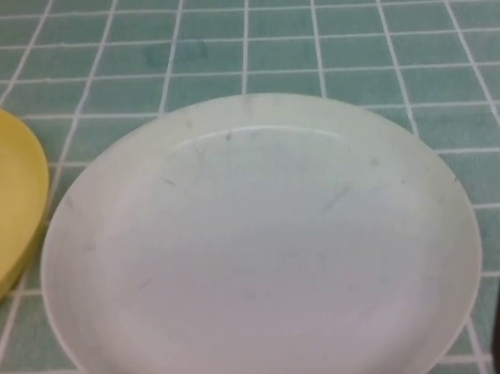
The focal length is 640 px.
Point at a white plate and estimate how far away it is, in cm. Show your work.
Location: (266, 235)
Opposite edges: (47, 235), (479, 235)
Size in pixels = 479 - 47 = 432 px
Physical size ≈ 19.7 cm
Distance = focal length * physical size / size in pixels = 640 * 19.7 / 432 = 29.2 cm
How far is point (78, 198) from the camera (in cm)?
31.8
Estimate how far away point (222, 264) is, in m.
0.305
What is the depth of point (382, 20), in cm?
48.1
